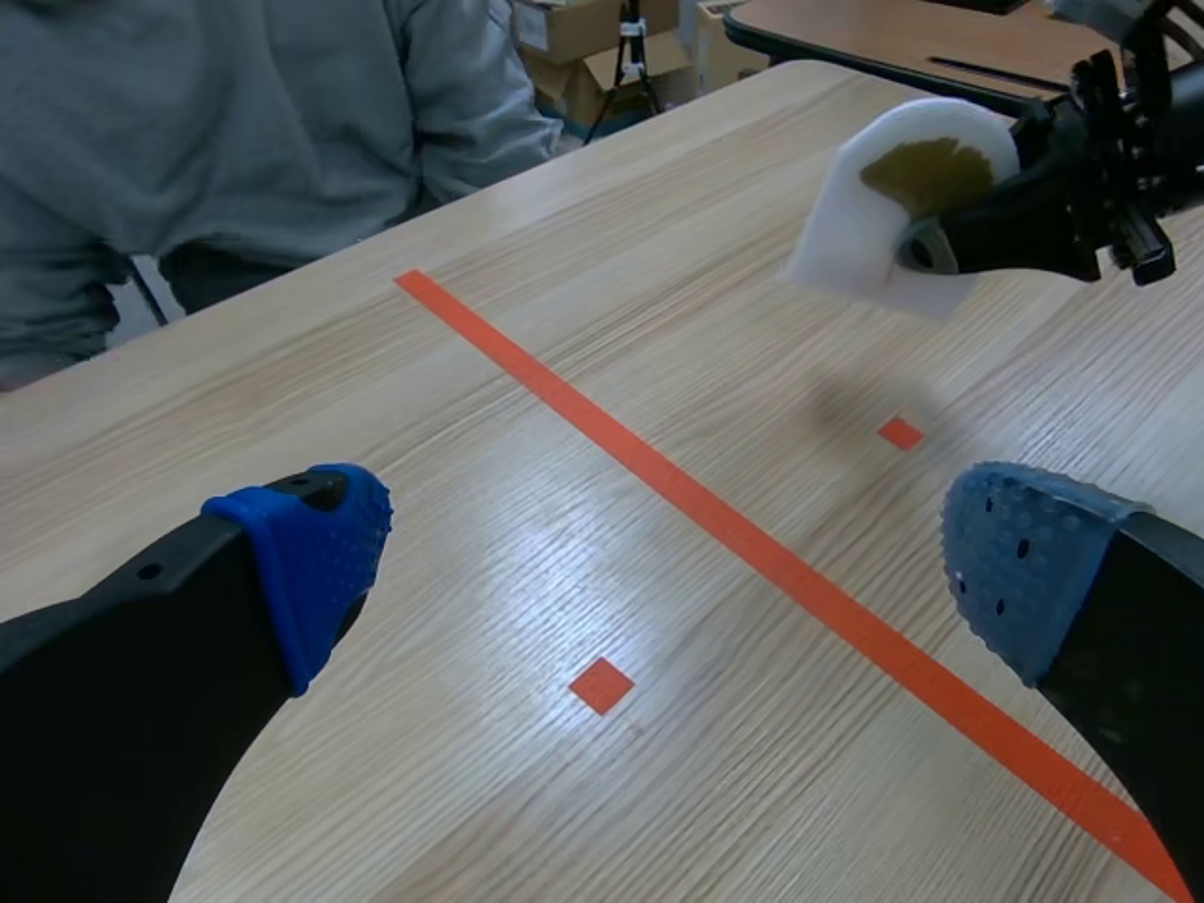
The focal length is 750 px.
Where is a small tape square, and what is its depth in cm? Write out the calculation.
Position in the image: (604, 685)
Edges: (586, 670), (618, 702)
Apparent span = sqrt((618 - 586)**2 + (702 - 670)**2) = 45 px
True span ~ 1.9 cm
Distance from the camera = focal length * true span / apparent span = 750 * 1.9 / 45 = 31.7 cm
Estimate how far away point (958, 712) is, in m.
0.297
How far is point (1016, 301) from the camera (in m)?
0.481
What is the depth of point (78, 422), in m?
0.431
